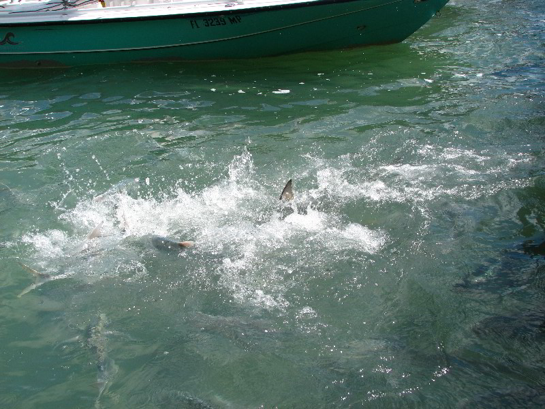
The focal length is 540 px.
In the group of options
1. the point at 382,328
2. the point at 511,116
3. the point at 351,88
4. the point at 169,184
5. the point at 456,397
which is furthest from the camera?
the point at 351,88

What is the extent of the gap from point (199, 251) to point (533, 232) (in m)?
3.33

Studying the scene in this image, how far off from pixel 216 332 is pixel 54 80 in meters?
8.03

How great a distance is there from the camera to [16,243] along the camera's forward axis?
550 centimetres

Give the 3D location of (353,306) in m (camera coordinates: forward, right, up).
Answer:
(4.50, 0.68, -0.86)

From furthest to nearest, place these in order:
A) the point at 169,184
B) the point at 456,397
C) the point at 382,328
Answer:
the point at 169,184 > the point at 382,328 > the point at 456,397

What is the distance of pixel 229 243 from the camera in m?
5.39

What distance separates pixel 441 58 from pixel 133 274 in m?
8.39

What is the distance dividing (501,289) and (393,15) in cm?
808

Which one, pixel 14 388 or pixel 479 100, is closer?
pixel 14 388

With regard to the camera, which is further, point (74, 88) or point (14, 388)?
point (74, 88)

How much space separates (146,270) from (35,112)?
17.0ft

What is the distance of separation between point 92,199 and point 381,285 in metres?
3.59

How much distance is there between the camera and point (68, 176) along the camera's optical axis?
6.88 m

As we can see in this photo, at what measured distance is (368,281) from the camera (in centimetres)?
476

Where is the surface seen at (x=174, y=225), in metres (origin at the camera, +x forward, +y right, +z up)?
(5.87, -1.07, -0.24)

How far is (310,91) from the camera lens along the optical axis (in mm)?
9492

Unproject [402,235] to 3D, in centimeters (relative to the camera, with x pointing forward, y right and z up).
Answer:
(538, 131, -31)

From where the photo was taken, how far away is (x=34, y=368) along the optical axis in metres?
4.01

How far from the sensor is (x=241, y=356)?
13.3ft

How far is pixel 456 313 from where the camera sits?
171 inches

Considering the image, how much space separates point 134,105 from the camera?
910cm

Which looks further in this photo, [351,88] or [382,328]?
[351,88]
